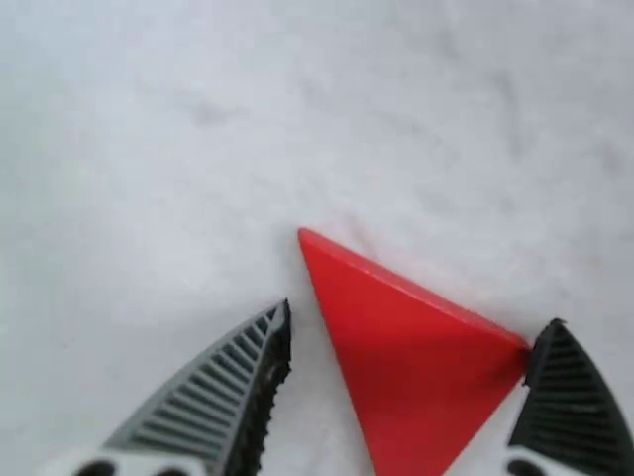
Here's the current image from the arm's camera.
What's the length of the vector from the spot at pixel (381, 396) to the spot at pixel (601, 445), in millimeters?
53 mm

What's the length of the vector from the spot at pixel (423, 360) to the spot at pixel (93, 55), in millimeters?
104 mm

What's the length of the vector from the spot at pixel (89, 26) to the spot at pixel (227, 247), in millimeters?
57 mm

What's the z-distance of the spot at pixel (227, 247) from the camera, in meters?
0.113 m

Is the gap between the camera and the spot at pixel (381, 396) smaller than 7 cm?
no

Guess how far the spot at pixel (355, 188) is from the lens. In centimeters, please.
10.7 cm

